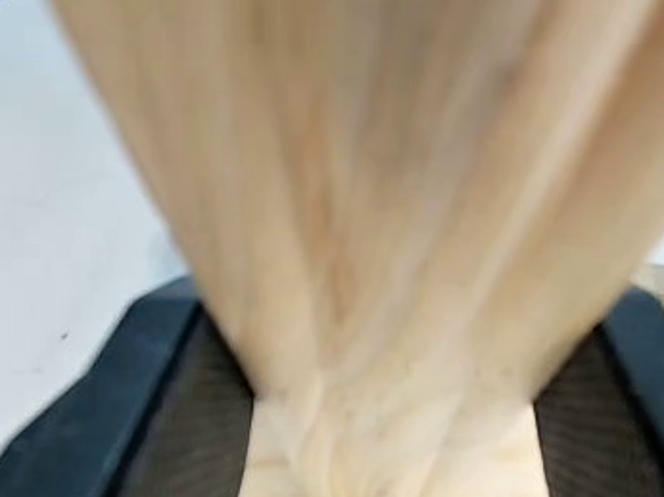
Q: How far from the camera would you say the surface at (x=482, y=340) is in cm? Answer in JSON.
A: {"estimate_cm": 6.6}
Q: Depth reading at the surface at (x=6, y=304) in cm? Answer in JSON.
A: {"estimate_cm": 22.6}
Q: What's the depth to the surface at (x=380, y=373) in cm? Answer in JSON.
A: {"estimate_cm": 7.4}
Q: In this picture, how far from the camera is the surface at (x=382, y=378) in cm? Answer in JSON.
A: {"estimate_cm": 7.5}
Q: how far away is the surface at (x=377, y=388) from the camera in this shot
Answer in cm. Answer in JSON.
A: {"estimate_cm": 7.7}
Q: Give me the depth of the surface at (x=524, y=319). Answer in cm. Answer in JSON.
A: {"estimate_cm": 6.3}
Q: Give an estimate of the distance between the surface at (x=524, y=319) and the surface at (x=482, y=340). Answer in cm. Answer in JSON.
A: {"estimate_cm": 0.6}
